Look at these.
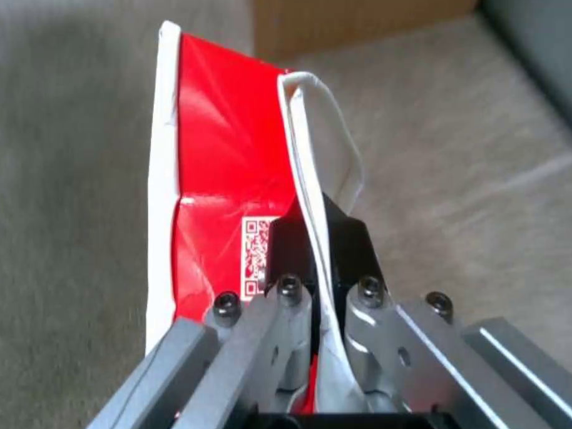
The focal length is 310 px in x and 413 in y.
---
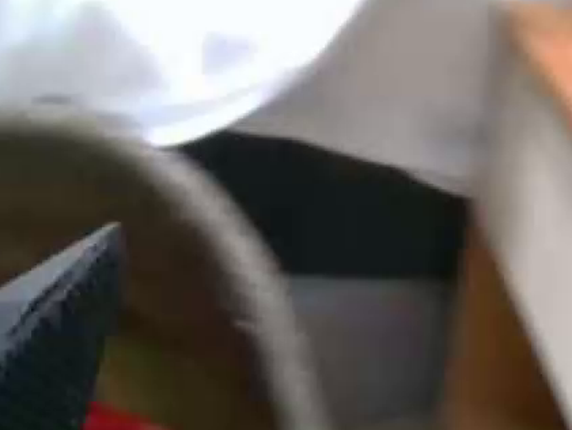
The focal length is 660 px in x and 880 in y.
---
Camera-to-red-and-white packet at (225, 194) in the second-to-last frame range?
~0.150m
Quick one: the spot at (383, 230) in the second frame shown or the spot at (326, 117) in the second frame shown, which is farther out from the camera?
the spot at (383, 230) in the second frame shown
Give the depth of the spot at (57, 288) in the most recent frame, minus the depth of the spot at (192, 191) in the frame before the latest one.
-0.051m
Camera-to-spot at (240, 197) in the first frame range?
~0.149m
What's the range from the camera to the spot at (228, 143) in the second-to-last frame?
~0.148m
